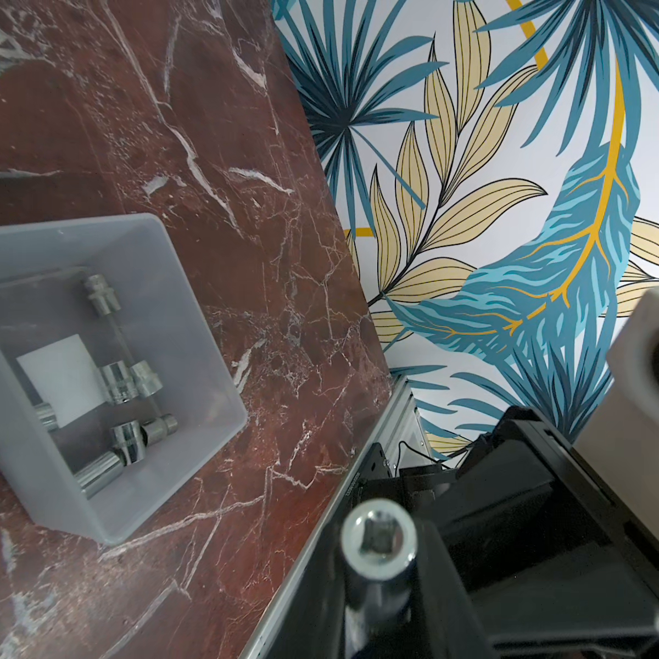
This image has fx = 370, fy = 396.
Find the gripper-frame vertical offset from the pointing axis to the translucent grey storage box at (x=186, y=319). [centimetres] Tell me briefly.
The gripper should go 2.1 centimetres down.
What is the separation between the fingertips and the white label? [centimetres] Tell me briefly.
About 24.0 centimetres.
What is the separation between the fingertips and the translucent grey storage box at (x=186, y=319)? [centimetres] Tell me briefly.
About 21.2 centimetres.
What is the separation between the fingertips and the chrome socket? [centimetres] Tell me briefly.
About 1.4 centimetres.
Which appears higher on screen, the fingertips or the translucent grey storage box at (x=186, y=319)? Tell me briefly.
The translucent grey storage box at (x=186, y=319) is higher in the photo.
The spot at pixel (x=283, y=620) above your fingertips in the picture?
No.
